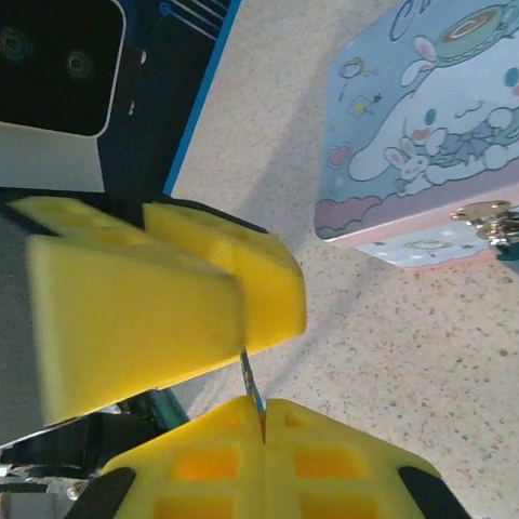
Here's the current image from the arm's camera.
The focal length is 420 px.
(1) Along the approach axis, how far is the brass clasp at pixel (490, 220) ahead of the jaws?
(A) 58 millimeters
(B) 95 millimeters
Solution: (B)
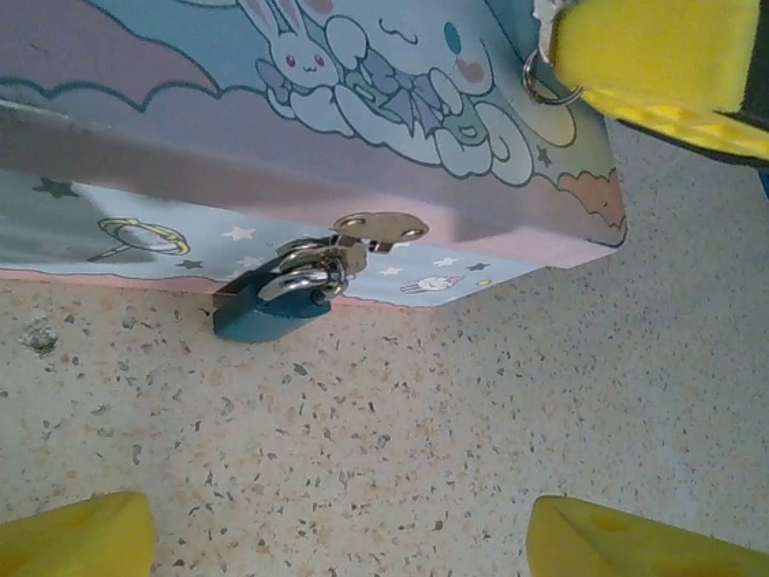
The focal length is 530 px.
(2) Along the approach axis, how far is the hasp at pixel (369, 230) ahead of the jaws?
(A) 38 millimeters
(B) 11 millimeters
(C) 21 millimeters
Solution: (A)
